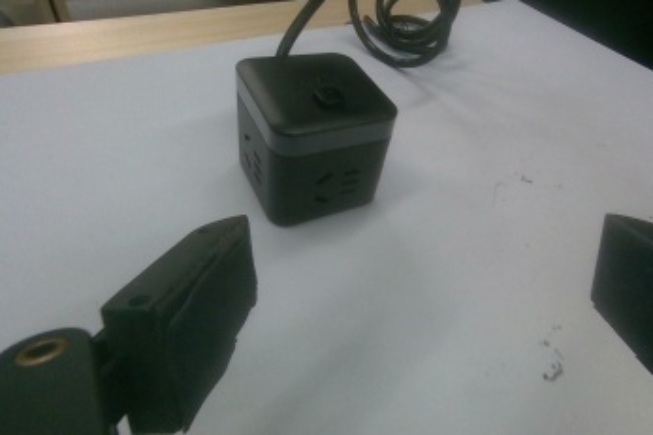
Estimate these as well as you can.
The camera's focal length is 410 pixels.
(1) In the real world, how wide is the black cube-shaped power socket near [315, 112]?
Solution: Just about 2.9 in.
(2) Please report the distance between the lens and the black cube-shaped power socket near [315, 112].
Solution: 6.6 in, roughly.
